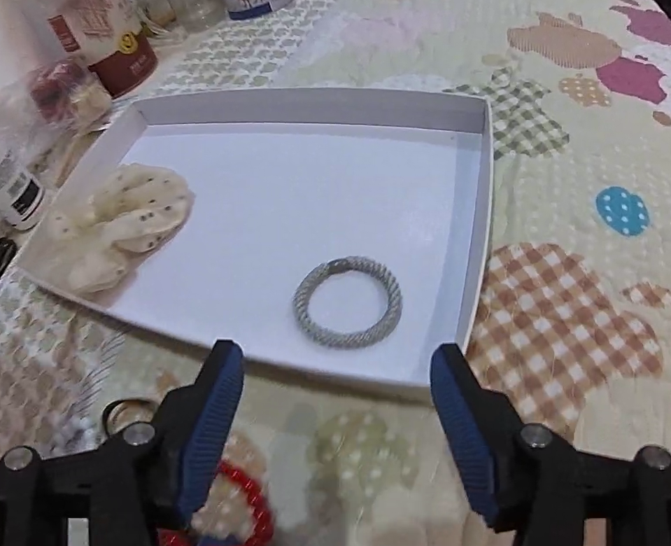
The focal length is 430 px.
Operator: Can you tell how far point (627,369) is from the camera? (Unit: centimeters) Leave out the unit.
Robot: 18.7
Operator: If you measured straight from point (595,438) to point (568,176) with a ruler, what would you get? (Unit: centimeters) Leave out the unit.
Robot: 17.5
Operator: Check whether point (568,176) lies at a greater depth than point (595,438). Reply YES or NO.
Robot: YES
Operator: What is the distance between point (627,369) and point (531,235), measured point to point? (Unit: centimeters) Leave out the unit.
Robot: 10.1
